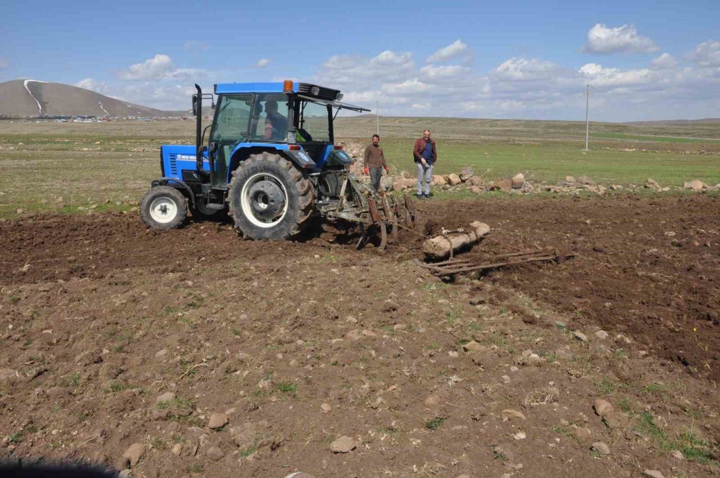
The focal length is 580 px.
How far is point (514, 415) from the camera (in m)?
4.152
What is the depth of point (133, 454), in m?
3.695
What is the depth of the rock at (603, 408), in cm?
421.9
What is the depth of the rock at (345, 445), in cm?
375.8
